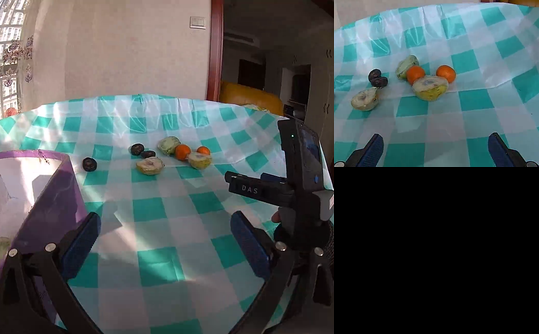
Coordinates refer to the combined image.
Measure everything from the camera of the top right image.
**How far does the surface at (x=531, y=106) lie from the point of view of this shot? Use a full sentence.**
The distance from the camera to the surface at (x=531, y=106) is 21.0 centimeters.

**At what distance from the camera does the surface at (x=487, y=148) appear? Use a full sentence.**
The depth of the surface at (x=487, y=148) is 16.7 centimeters.

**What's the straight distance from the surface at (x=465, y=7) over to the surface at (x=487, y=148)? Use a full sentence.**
Measured in 3D, the distance from the surface at (x=465, y=7) to the surface at (x=487, y=148) is 34.2 centimeters.

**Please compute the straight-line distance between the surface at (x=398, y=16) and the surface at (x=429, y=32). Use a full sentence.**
The straight-line distance between the surface at (x=398, y=16) and the surface at (x=429, y=32) is 10.2 centimeters.

